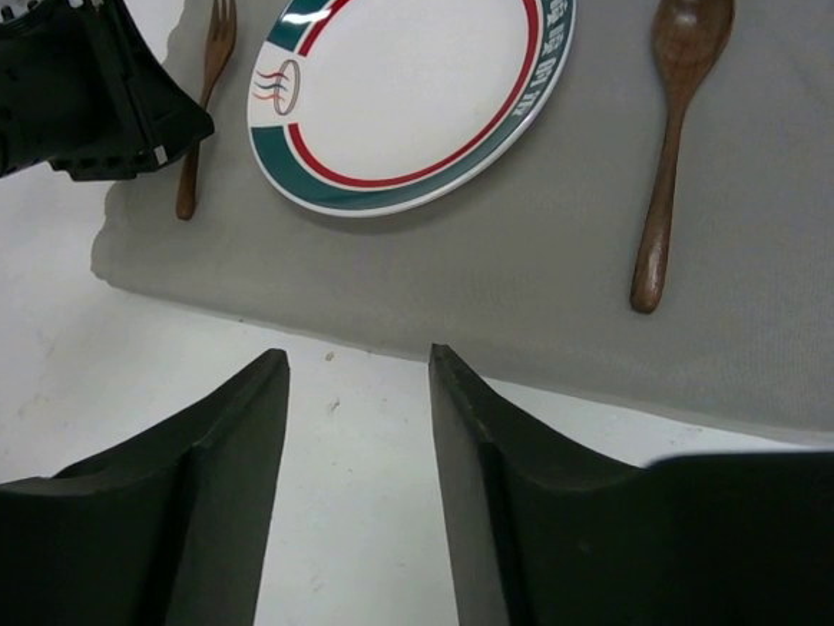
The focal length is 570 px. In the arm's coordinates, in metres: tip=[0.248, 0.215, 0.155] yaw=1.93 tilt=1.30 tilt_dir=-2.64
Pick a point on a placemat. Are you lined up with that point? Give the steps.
Placemat: pixel (519, 268)
Where the gripper would land if lowered vertically: (498, 424)
Gap right in the image ≈ 0.019 m
Gap up in the image ≈ 0.069 m
Image right, in the arm's axes = (cos(yaw), sin(yaw)) = (cos(1.93), sin(1.93)) = (-0.352, 0.936)
Image up, in the arm's axes = (-sin(yaw), cos(yaw)) = (-0.936, -0.352)
Move = gap right × image right + gap up × image up = 0.019 × (-0.352, 0.936) + 0.069 × (-0.936, -0.352) = (-0.071, -0.007) m
Target = tip + move = (0.248, 0.215) + (-0.071, -0.007) = (0.177, 0.208) m
Length of the move = √((-0.071)² + (-0.007)²) = 0.071 m
Lined up (within 0.02 m)? 0.071 ≥ 0.02, so no
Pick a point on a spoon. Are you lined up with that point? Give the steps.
Spoon: pixel (677, 125)
Where the gripper would land if lowered vertically: (498, 424)
Gap right in the image ≈ 0.096 m
Gap up in the image ≈ 0.116 m
Image right, in the arm's axes = (cos(yaw), sin(yaw)) = (cos(1.93), sin(1.93)) = (-0.352, 0.936)
Image up, in the arm's axes = (-sin(yaw), cos(yaw)) = (-0.936, -0.352)
Move = gap right × image right + gap up × image up = 0.096 × (-0.352, 0.936) + 0.116 × (-0.936, -0.352) = (-0.142, 0.049) m
Target = tip + move = (0.248, 0.215) + (-0.142, 0.049) = (0.106, 0.264) m
Length of the move = √((-0.142)² + 0.049²) = 0.150 m
Lined up (within 0.02 m)? 0.150 ≥ 0.02, so no
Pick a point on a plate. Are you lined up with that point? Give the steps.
Plate: pixel (411, 60)
Where the gripper would land if lowered vertically: (498, 424)
Gap right in the image ≈ -0.025 m
Gap up in the image ≈ 0.205 m
Image right, in the arm's axes = (cos(yaw), sin(yaw)) = (cos(1.93), sin(1.93)) = (-0.352, 0.936)
Image up, in the arm's axes = (-sin(yaw), cos(yaw)) = (-0.936, -0.352)
Move = gap right × image right + gap up × image up = -0.025 × (-0.352, 0.936) + 0.205 × (-0.936, -0.352) = (-0.183, -0.096) m
Target = tip + move = (0.248, 0.215) + (-0.183, -0.096) = (0.065, 0.119) m
Length of the move = √((-0.183)² + (-0.096)²) = 0.207 m
Lined up (within 0.02 m)? 0.207 ≥ 0.02, so no
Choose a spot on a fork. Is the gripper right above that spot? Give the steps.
Fork: pixel (214, 60)
Where the gripper would land if lowered vertically: (498, 424)
Gap right in the image ≈ -0.171 m
Gap up in the image ≈ 0.264 m
Image right, in the arm's axes = (cos(yaw), sin(yaw)) = (cos(1.93), sin(1.93)) = (-0.352, 0.936)
Image up, in the arm's axes = (-sin(yaw), cos(yaw)) = (-0.936, -0.352)
Move = gap right × image right + gap up × image up = -0.171 × (-0.352, 0.936) + 0.264 × (-0.936, -0.352) = (-0.187, -0.253) m
Target = tip + move = (0.248, 0.215) + (-0.187, -0.253) = (0.061, -0.038) m
Length of the move = √((-0.187)² + (-0.253)²) = 0.315 m
Lined up (within 0.02 m)? 0.315 ≥ 0.02, so no
